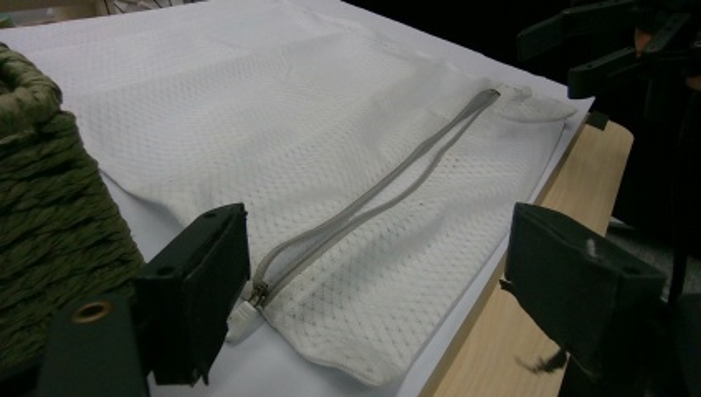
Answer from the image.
1. Tell me the distance between the camera and the zipper at column 372, row 199. In mm, please.
Estimated at 261 millimeters.
2. please estimate depth for pixel column 214, row 42
In mm, please.
Looks like 418 millimeters.
3. Which of these two is further from the camera: pixel column 288, row 19, pixel column 566, row 179?
That's pixel column 288, row 19.
4. Range to pixel column 27, row 30 in mm?
Somewhere near 360 millimeters.
